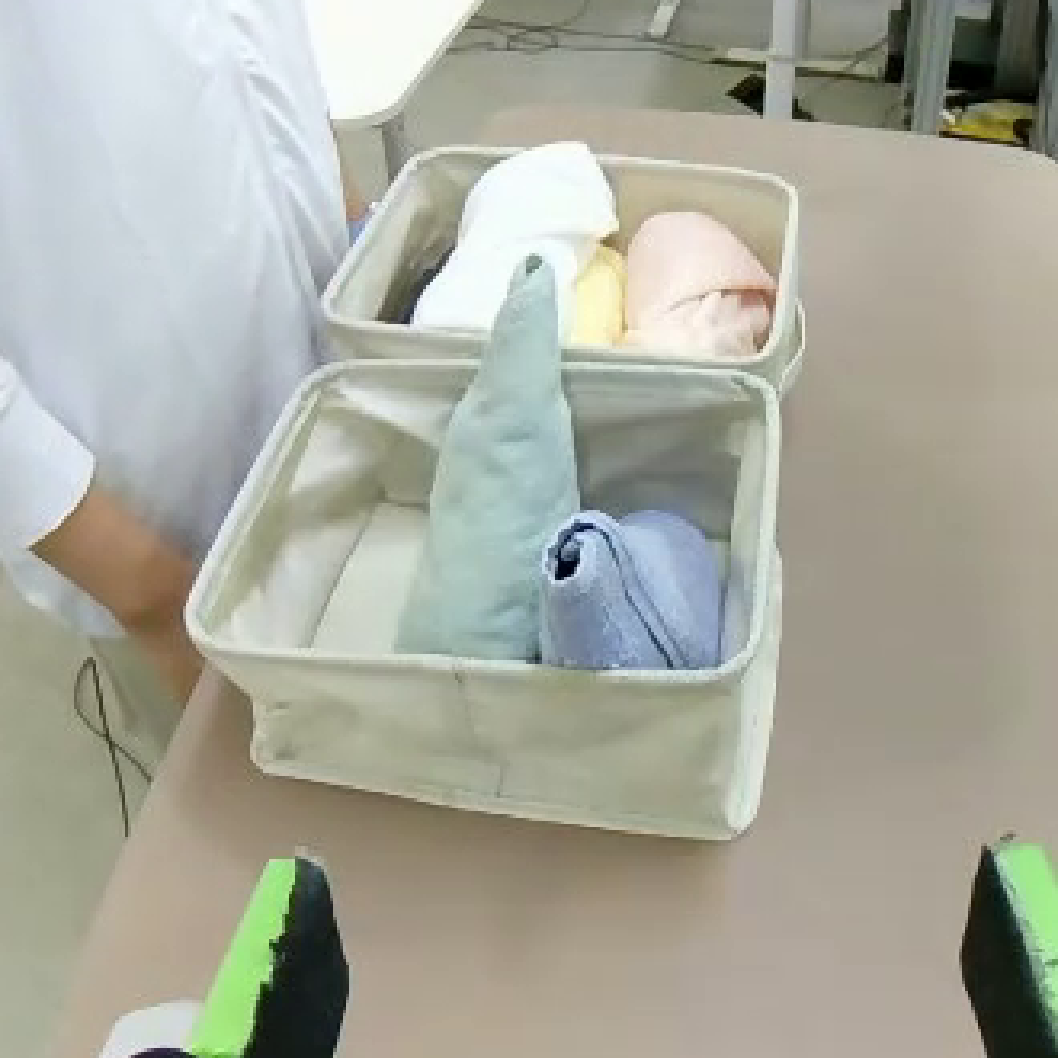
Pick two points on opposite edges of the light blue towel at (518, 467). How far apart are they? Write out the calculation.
True size ≈ 7.0 cm
Opposite edges: (445, 449), (575, 482)
Size in pixels = √((575 - 445)² + (482 - 449)²) = 134 px
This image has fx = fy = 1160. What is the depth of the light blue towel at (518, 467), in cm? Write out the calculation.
Distance = focal length × true size / size in pixels = 1160 × 7.0 / 134 = 60.6 cm
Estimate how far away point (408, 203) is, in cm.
79.1
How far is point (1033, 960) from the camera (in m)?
0.111
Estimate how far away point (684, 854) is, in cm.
58.9
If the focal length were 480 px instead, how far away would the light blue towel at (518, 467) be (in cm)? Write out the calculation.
Distance = focal length × true size / size in pixels = 480 × 7.0 / 134 = 25.1 cm
